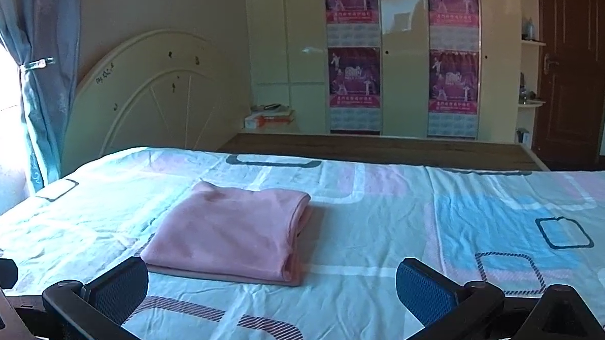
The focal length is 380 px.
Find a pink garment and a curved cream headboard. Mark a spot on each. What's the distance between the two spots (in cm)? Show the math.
Pink garment: pixel (224, 234), depth ≈ 61.3 cm
Curved cream headboard: pixel (165, 87), depth ≈ 176.0 cm
Difference across the image ≈ 67.5 cm
Depth difference = 176.0 − 61.3 = 114.7 cm
Distance = √(difference across the image² + depth difference²) = √(67.5² + 114.7²) = 133.1 cm
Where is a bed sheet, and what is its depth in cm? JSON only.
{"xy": [517, 231], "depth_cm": 58.7}
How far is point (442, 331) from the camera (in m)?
0.067
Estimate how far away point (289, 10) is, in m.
2.730
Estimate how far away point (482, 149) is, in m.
2.044
